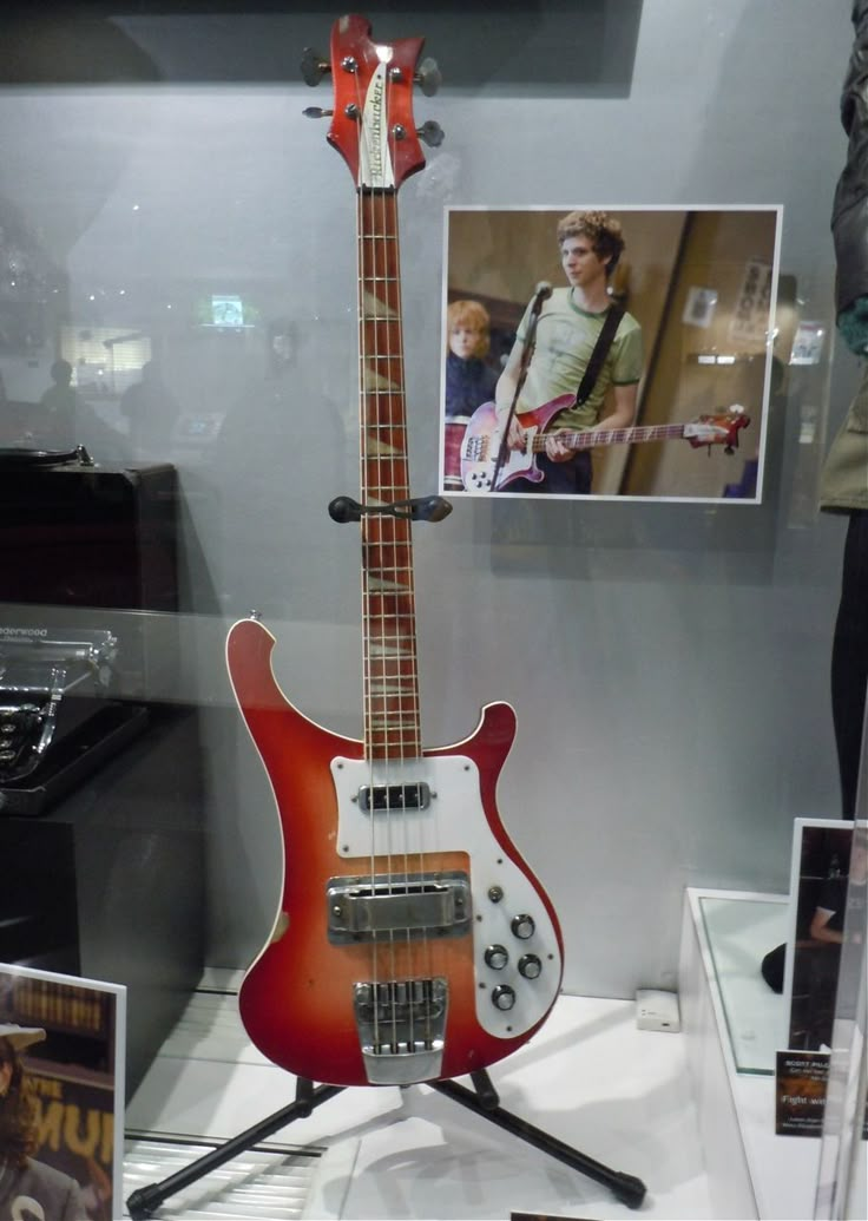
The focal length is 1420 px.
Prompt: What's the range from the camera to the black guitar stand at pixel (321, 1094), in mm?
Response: Somewhere near 1521 mm.

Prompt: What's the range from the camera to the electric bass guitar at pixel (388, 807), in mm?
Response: Somewhere near 1479 mm.

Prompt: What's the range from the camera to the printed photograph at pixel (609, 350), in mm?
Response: Somewhere near 1654 mm.

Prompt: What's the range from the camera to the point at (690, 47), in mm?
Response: Somewhere near 1590 mm.

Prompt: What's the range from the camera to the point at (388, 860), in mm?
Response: Somewhere near 1475 mm.

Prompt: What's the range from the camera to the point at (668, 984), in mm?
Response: Somewhere near 1831 mm.

